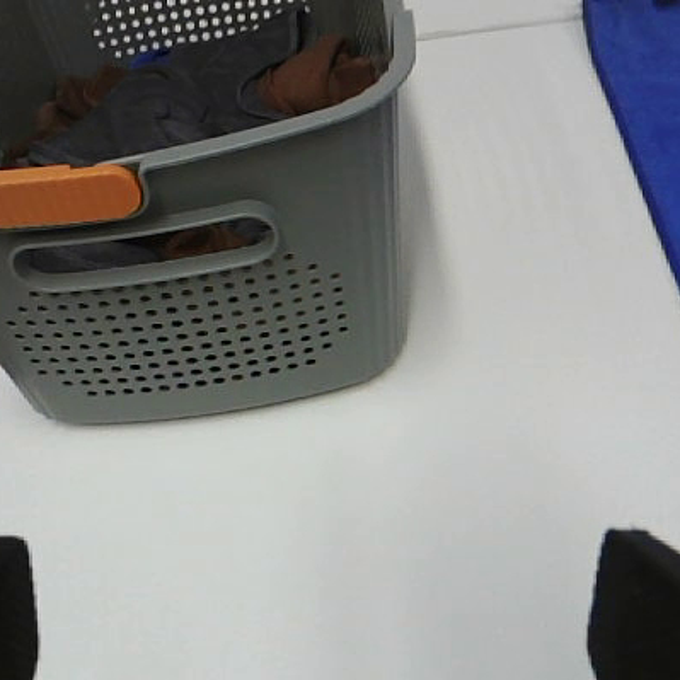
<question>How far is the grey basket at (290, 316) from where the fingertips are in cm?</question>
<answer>31.4 centimeters</answer>
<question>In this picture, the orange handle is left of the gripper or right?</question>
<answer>left</answer>
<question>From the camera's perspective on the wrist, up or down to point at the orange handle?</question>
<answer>up</answer>
